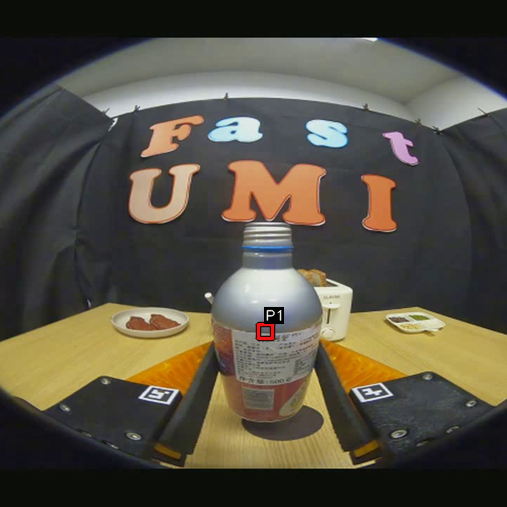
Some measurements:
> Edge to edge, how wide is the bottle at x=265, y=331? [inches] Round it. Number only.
2
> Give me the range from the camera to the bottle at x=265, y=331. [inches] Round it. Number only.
4
